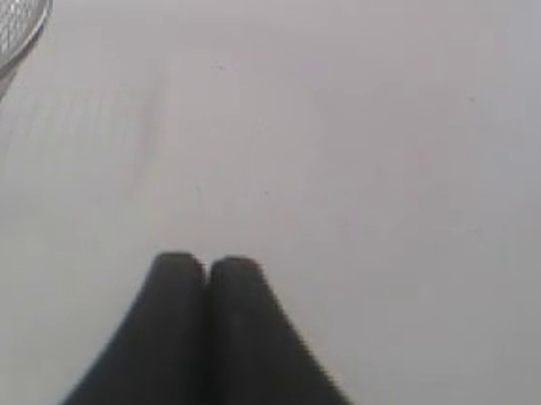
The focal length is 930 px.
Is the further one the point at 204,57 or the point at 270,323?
the point at 204,57

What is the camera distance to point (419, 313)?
0.334 meters

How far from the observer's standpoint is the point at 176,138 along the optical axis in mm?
399

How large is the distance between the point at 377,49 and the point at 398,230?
0.421 feet

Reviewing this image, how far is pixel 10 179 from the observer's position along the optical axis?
375mm

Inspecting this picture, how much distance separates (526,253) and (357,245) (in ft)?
0.204

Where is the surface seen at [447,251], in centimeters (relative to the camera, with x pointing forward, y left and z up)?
(35.7, -6.5, -1.8)

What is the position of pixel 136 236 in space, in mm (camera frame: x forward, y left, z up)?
(355, 51, -13)

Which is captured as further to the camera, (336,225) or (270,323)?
(336,225)

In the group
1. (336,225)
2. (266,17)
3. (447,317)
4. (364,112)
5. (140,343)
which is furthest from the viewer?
(266,17)

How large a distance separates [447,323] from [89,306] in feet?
0.404

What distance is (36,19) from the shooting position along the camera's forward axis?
34.9 cm

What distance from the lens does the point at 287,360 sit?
9.1 centimetres

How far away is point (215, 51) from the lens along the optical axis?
17.80 inches

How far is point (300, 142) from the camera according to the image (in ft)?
1.319

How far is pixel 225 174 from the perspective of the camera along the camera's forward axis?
0.384 meters

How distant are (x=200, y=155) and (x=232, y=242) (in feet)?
0.175

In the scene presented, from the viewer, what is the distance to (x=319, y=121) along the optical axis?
0.413 m

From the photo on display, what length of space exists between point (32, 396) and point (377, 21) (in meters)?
0.270

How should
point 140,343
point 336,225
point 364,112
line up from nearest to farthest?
point 140,343 < point 336,225 < point 364,112

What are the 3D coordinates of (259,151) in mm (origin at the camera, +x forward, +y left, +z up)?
(395, 5, 21)

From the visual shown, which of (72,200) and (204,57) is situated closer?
(72,200)

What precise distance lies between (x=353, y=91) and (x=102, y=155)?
0.122m
